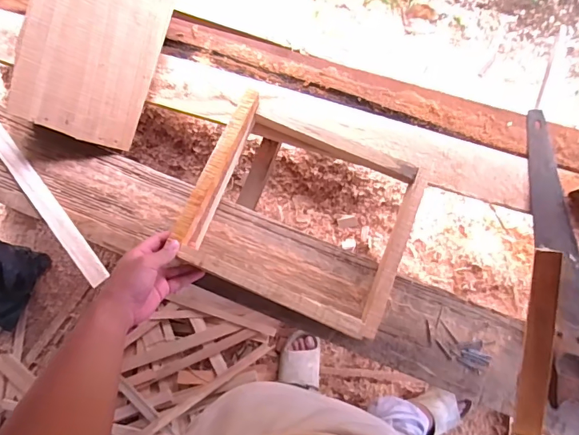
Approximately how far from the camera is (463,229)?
4.004ft

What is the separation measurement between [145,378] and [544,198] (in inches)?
44.99

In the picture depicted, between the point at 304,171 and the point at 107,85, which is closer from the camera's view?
the point at 107,85

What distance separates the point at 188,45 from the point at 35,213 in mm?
396

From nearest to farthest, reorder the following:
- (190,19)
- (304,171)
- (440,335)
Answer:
(440,335), (190,19), (304,171)

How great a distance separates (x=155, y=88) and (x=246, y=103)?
0.622ft

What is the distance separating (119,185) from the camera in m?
0.745

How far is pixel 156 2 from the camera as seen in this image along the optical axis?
729 millimetres

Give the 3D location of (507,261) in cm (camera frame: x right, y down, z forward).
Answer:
(60.6, 12.3, 119.1)

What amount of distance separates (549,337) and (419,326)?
18.9cm

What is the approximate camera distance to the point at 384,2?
2.095 metres

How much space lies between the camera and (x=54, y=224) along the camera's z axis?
71.2 centimetres

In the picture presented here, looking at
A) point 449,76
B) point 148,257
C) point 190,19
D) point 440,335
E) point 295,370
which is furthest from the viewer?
point 449,76

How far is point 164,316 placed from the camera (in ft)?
4.295

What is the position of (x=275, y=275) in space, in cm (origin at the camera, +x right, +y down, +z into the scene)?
(-2.3, 9.8, 73.1)

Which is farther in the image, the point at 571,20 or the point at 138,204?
the point at 571,20

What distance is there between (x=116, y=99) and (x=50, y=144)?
14.1 centimetres

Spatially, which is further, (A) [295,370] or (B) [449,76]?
(B) [449,76]

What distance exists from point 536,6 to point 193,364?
2.248m

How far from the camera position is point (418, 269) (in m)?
1.221

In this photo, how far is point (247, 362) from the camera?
4.255ft

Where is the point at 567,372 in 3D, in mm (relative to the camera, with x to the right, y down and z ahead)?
(444, 248, 683)

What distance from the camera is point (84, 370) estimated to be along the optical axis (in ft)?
1.557
